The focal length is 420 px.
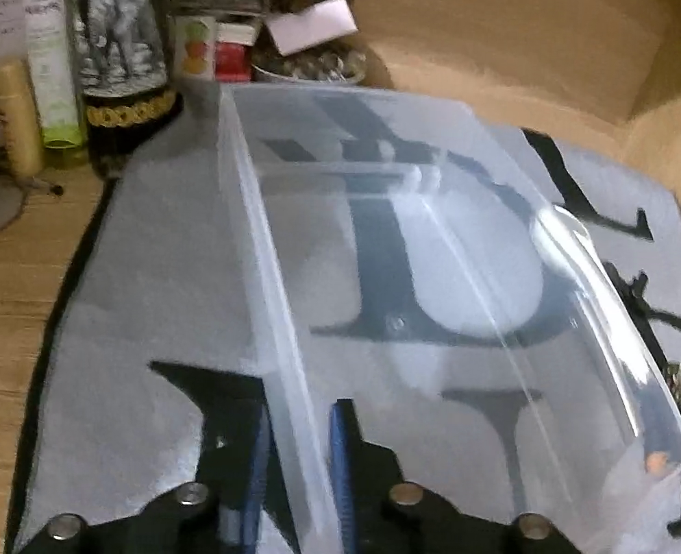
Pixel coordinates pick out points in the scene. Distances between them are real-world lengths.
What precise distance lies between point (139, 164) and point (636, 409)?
362 mm

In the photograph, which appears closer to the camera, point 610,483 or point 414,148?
point 610,483

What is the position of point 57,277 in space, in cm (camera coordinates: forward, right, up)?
(21.1, -16.8, 0.3)

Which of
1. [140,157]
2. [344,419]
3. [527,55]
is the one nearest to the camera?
[344,419]

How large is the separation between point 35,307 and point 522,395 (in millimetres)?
279

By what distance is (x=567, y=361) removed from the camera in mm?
235

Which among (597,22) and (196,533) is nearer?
(196,533)

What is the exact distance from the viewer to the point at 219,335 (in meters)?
0.198

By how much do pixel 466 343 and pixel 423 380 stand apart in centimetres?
3.9

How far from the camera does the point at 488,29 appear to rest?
1.312 feet

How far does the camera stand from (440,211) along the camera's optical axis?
300mm

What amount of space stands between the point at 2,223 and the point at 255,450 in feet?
0.897

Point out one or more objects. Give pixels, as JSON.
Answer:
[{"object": "clear plastic bin", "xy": [436, 275]}]

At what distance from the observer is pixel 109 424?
157 mm

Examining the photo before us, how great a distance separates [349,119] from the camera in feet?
0.829

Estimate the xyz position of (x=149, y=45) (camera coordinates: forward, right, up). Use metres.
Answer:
(0.211, -0.112, 0.145)

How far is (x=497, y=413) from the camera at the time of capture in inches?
7.95

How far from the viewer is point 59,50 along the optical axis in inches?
8.30
